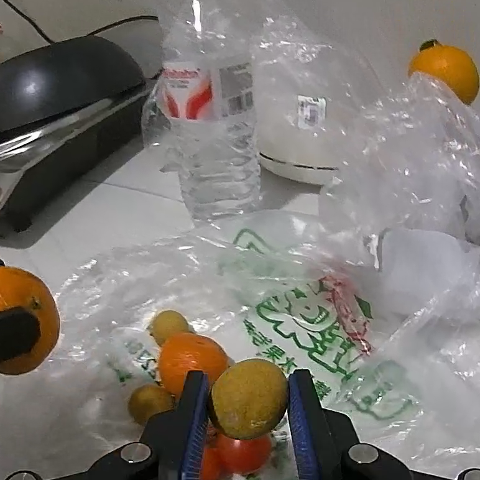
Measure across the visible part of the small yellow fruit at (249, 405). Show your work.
Physical size ≈ 2.5 cm
Edges: (249, 359), (249, 439)
Size in the image = 439 - 359 = 80 px
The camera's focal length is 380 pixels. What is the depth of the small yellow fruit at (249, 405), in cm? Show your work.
Depth = focal length · physical size / size in the image = 380 · 2.5 / 80 = 11.9 cm
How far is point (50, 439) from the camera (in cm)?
19.4
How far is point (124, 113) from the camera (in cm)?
48.8
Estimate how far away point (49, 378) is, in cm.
22.1
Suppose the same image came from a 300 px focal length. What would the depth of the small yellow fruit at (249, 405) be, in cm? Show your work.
Depth = focal length · physical size / size in the image = 300 · 2.5 / 80 = 9.4 cm
